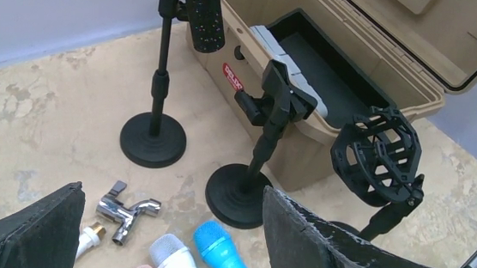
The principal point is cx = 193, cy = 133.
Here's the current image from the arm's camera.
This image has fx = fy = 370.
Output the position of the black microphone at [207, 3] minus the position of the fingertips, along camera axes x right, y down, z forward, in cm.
(2.3, -16.4, 24.9)
